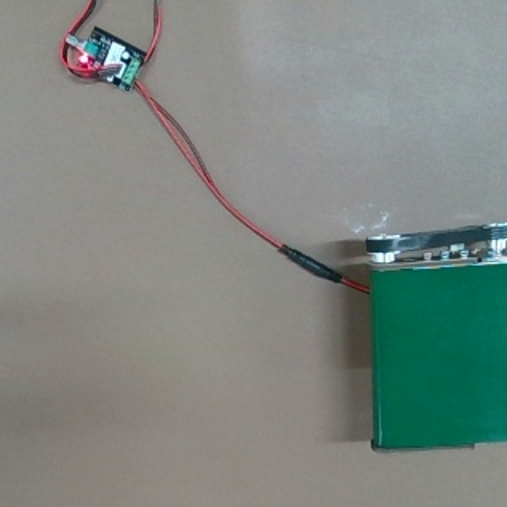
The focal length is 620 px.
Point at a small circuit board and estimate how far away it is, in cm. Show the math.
Position in the image: (107, 51)
Opposite edges: (84, 45), (137, 72)
Size in pixels = √((137 - 84)² + (72 - 45)²) = 59 px
Real size ≈ 4.9 cm
Depth = focal length × real size / size in pixels = 620 × 4.9 / 59 = 51.5 cm
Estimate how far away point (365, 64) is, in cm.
51.8
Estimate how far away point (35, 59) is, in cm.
52.6
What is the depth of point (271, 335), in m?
0.57
